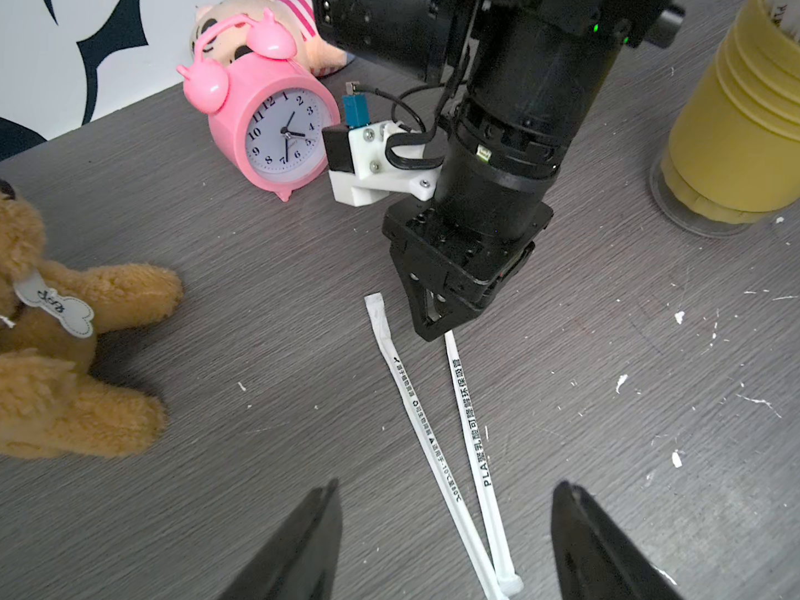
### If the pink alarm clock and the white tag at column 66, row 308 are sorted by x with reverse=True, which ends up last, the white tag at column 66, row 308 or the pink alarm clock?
the white tag

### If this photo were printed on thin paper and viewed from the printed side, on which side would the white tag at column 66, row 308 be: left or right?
left

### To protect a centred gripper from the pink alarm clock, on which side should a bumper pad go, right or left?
left

